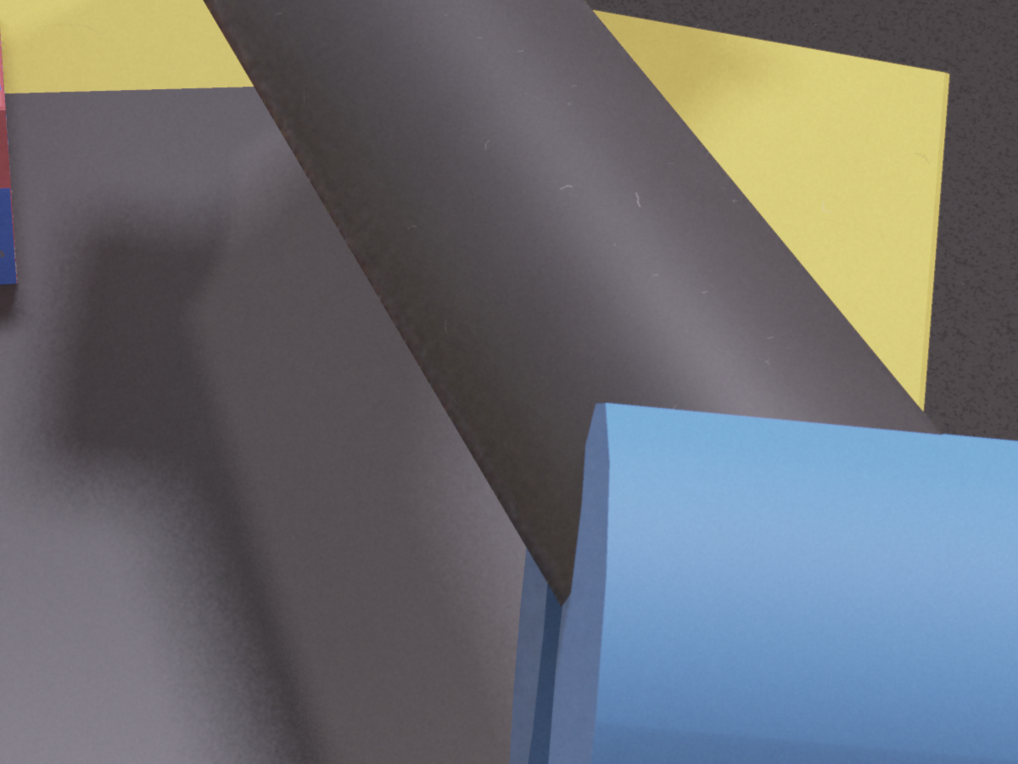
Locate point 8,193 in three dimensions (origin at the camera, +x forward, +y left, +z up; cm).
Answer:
(79.4, 14.7, 5.6)

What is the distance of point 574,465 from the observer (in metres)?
0.425

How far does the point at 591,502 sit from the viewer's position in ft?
1.314

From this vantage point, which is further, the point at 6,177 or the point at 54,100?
the point at 54,100

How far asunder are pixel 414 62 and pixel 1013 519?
17.4cm

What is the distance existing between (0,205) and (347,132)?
1.025 ft

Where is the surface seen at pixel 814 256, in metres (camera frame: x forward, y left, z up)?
(0.865, -0.098, 0.040)

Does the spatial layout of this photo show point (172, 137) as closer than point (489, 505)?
No

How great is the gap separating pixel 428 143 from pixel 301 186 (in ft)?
1.249

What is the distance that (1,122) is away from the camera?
2.531ft

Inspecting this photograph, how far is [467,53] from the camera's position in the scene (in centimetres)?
49.7

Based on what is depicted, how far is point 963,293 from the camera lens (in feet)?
6.816

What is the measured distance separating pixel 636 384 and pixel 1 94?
0.394 m

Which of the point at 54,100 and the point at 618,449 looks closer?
the point at 618,449

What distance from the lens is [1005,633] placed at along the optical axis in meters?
0.363

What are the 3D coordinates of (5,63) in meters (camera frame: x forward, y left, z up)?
(0.888, 0.166, 0.105)

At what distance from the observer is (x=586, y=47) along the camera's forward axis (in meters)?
0.502

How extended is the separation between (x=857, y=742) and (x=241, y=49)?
0.864ft

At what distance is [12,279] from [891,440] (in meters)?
0.481

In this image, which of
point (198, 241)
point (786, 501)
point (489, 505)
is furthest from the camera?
point (198, 241)

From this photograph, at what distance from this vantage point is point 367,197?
1.642 ft

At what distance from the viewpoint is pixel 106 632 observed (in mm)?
747

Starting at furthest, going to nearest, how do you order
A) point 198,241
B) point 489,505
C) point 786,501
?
point 198,241 > point 489,505 > point 786,501
